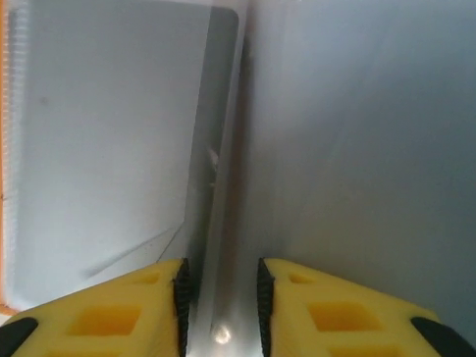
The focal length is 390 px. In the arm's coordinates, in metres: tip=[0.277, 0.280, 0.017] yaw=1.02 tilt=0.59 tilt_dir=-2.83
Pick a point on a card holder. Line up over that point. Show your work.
Card holder: at (105, 136)
Going straight down, the gripper lands at: (227, 275)
Gap right in the image ≈ -0.028 m
Gap up in the image ≈ 0.034 m
Image right, in the arm's axes = (cos(yaw), sin(yaw)) = (cos(1.02), sin(1.02)) = (0.523, 0.852)
Image up, in the arm's axes = (-sin(yaw), cos(yaw)) = (-0.852, 0.523)
Move = gap right · image right + gap up · image up = -0.028 · (0.523, 0.852) + 0.034 · (-0.852, 0.523) = (-0.044, -0.006) m
New position = tip + move = (0.277, 0.280) + (-0.044, -0.006) = (0.233, 0.274) m
Length of the move = √((-0.044)² + (-0.006)²) = 0.044 m
Lined up before moving (within 0.02 m)? 0.044 ≥ 0.02, so no
